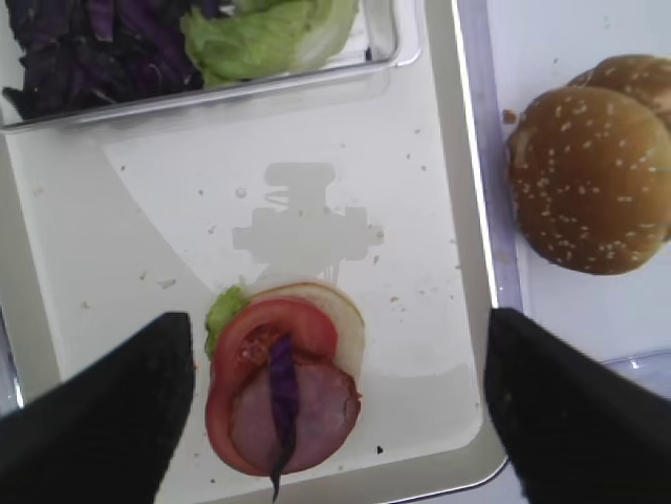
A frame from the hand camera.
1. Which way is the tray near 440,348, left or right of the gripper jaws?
right
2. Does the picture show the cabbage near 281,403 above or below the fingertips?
below
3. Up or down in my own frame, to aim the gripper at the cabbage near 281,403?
down
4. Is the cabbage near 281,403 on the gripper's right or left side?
left
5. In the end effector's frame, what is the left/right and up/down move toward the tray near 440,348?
6.1 cm to the right and 10.4 cm down
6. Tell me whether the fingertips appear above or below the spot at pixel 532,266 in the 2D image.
below
